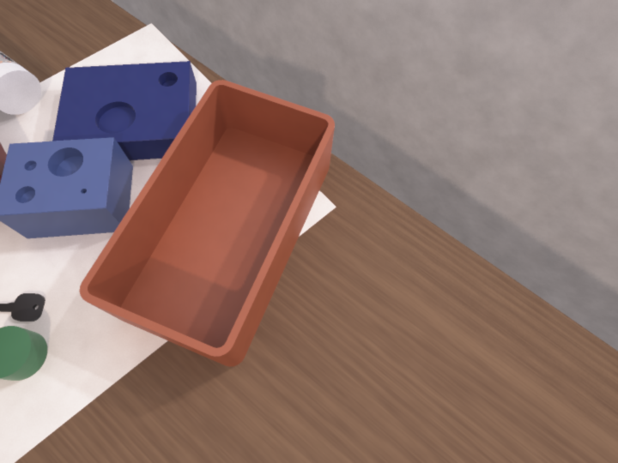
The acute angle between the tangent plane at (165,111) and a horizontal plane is 0 deg.
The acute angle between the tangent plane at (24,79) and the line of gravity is 0 deg.
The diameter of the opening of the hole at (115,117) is 34 mm.
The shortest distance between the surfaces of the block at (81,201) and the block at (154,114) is 6 mm.
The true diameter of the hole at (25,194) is 14 mm.
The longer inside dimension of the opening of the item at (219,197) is 188 mm.
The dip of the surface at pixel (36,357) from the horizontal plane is 90 deg.
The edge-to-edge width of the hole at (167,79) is 17 mm.
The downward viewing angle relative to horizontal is 66 deg.
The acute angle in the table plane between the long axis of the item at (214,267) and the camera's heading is 18 deg.
